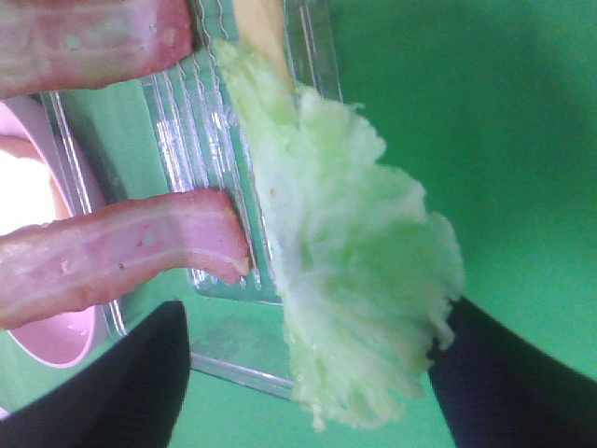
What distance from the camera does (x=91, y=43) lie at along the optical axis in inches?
8.58

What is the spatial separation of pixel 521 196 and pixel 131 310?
26.3cm

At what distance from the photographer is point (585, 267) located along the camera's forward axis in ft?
0.474

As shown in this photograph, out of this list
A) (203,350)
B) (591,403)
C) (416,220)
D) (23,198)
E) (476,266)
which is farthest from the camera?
(23,198)

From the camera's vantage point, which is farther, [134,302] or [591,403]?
[134,302]

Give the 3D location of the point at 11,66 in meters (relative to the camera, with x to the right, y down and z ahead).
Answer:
(-0.121, -0.059, 0.198)

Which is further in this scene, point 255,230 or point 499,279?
point 255,230

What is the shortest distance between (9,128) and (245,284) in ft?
0.752

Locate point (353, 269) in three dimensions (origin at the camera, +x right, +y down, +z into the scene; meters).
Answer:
(0.014, 0.016, 0.119)

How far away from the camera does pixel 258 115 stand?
121 millimetres

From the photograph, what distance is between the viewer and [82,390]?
78 mm

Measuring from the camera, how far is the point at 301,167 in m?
0.119

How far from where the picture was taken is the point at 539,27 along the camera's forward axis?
13.5cm

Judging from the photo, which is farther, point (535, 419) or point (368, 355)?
point (368, 355)

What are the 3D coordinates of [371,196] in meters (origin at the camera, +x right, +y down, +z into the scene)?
(0.017, -0.002, 0.109)

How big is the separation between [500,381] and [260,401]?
0.672ft

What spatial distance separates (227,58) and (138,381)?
8.2cm

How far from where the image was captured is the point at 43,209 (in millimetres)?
299

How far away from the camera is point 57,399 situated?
0.075 meters

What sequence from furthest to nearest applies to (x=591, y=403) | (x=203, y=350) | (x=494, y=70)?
(x=203, y=350) > (x=494, y=70) > (x=591, y=403)

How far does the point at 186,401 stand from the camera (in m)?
0.310

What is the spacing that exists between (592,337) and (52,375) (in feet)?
1.505

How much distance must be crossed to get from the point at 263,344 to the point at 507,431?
0.134 m
